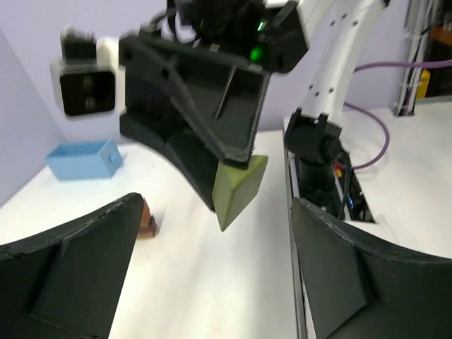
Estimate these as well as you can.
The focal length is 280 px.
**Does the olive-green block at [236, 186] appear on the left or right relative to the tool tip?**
Right, as far as I can tell.

